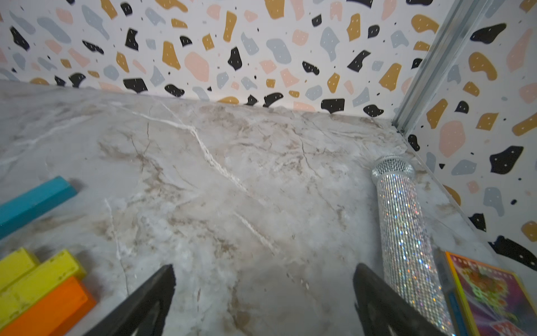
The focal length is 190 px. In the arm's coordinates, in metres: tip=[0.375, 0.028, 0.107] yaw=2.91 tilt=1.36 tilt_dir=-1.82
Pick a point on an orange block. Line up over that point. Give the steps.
Orange block: at (51, 317)
Where the gripper would land: (258, 327)
Offset right in the image ~ -0.153 m
Offset up in the image ~ -0.001 m
Image right, in the arm's axes = (cos(yaw), sin(yaw)) = (cos(2.91), sin(2.91)) = (-0.973, 0.230)
Image up, in the arm's axes = (-sin(yaw), cos(yaw)) = (-0.230, -0.973)
Move = offset right * image right + offset up * image up = -0.153 * (-0.973, 0.230) + (-0.001) * (-0.230, -0.973) = (0.149, -0.034) m
New position = tip + move = (0.375, 0.028) + (0.149, -0.034) = (0.524, -0.006) m
Length of the move = sqrt(0.149**2 + (-0.034)**2) = 0.153 m
Lined up to begin with (within 0.02 m)? 0.153 >= 0.02, so no
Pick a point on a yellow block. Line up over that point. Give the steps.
Yellow block: at (49, 273)
Where the gripper would land: (258, 327)
Offset right in the image ~ -0.176 m
Offset up in the image ~ 0.026 m
Image right, in the arm's axes = (cos(yaw), sin(yaw)) = (cos(2.91), sin(2.91)) = (-0.973, 0.230)
Image up, in the arm's axes = (-sin(yaw), cos(yaw)) = (-0.230, -0.973)
Move = offset right * image right + offset up * image up = -0.176 * (-0.973, 0.230) + 0.026 * (-0.230, -0.973) = (0.165, -0.066) m
New position = tip + move = (0.375, 0.028) + (0.165, -0.066) = (0.540, -0.038) m
Length of the move = sqrt(0.165**2 + (-0.066)**2) = 0.178 m
Lined up to begin with (within 0.02 m)? 0.178 >= 0.02, so no
